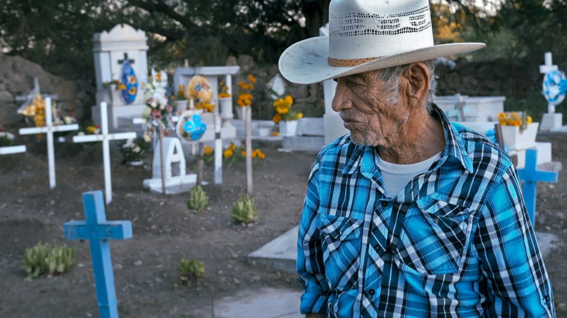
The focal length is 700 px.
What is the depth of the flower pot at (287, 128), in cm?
1177.3
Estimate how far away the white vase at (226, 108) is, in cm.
1158.6
